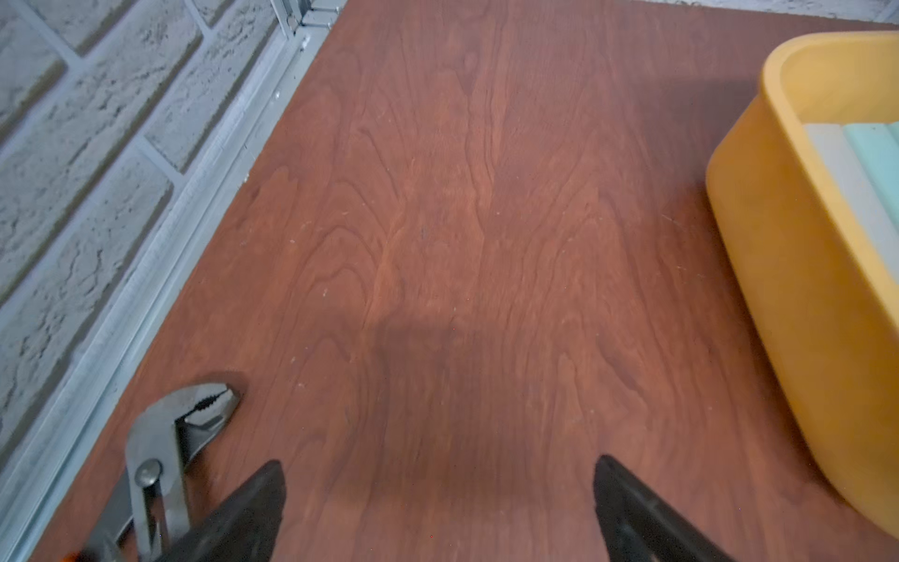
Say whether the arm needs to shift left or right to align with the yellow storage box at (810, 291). Right
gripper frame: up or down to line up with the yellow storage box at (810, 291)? Up
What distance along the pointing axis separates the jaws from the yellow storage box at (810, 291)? Approx. 0.064 m
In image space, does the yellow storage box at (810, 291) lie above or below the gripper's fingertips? Above
